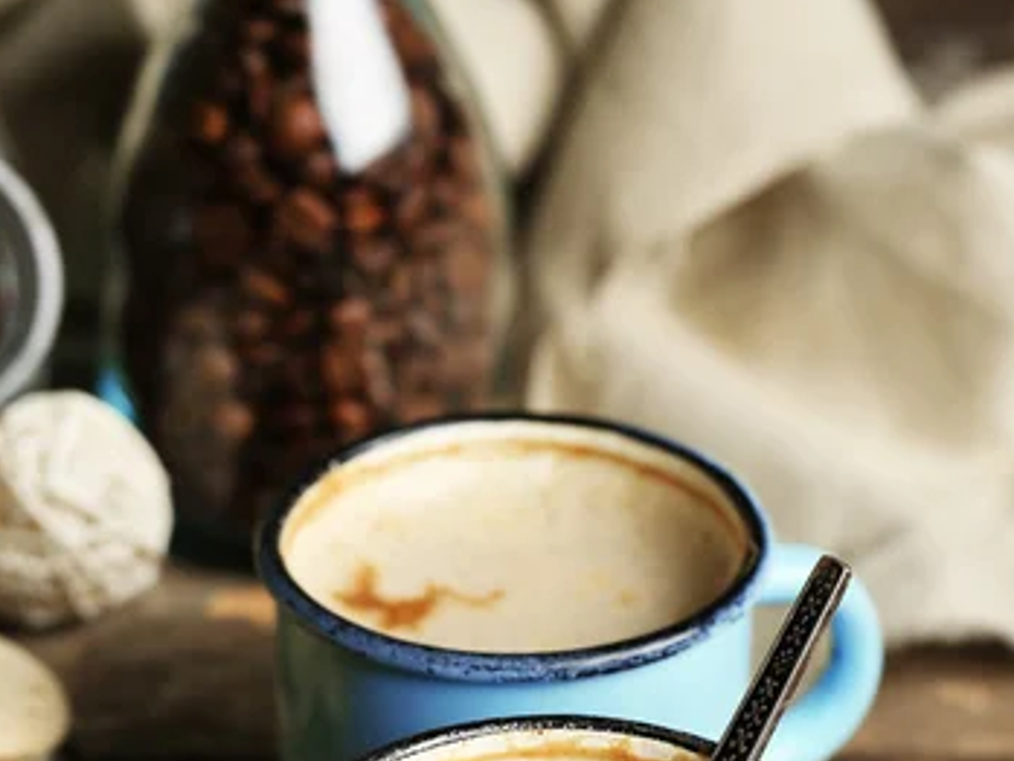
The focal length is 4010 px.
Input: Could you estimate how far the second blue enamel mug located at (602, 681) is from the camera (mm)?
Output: 667mm
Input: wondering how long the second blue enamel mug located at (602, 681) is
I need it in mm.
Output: 101mm
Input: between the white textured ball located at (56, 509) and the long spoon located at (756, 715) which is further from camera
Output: the white textured ball
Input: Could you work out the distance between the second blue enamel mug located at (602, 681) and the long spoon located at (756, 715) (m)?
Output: 0.044m
